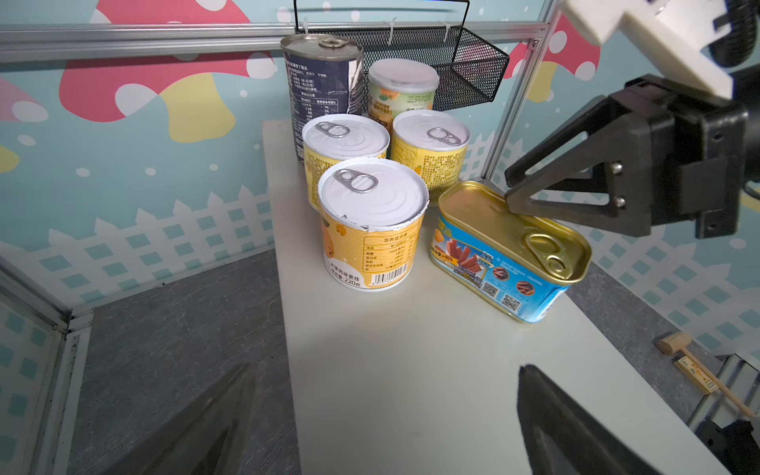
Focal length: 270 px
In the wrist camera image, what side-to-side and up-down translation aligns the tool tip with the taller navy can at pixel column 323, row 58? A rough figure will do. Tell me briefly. About 49 mm left and 108 mm up.
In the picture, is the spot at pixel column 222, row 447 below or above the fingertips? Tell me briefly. The spot at pixel column 222, row 447 appears below the fingertips in the picture.
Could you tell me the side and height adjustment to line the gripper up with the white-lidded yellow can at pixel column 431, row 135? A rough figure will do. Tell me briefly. Approximately 46 mm right and 50 mm up.
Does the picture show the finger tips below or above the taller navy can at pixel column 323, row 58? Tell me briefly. In the picture, the finger tips are below the taller navy can at pixel column 323, row 58.
